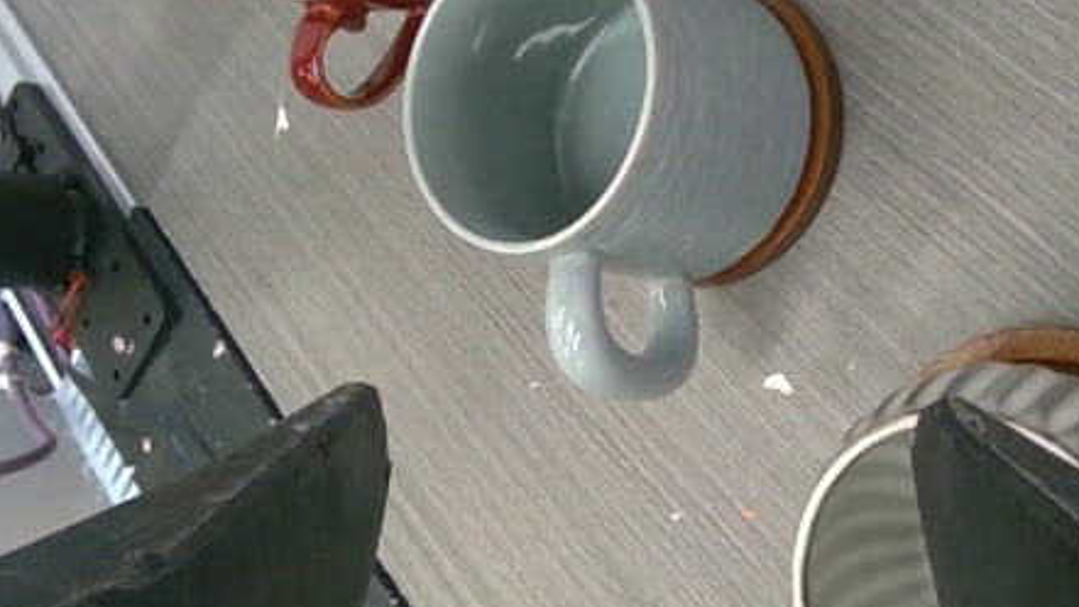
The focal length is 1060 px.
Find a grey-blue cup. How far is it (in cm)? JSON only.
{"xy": [608, 101], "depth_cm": 38.5}
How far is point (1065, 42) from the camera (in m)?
0.31
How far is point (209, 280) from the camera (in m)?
0.52
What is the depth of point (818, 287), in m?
0.35
